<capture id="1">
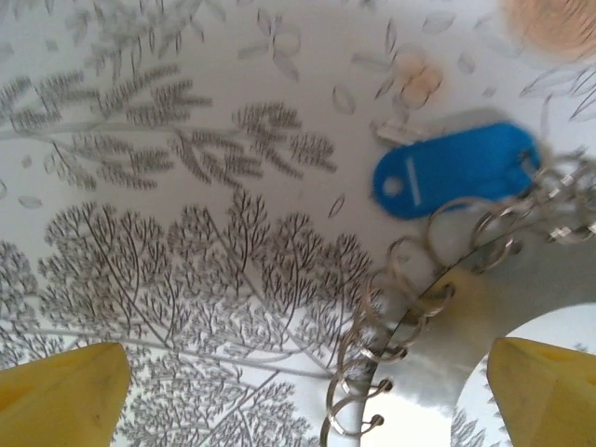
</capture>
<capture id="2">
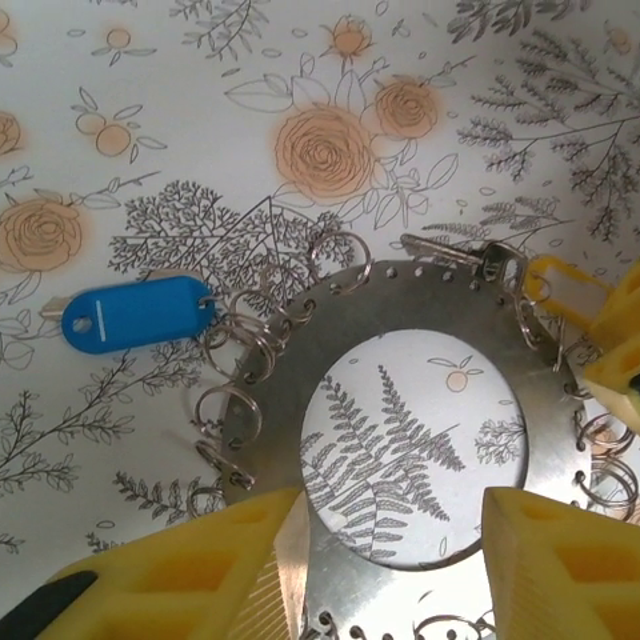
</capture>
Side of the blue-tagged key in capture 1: right.
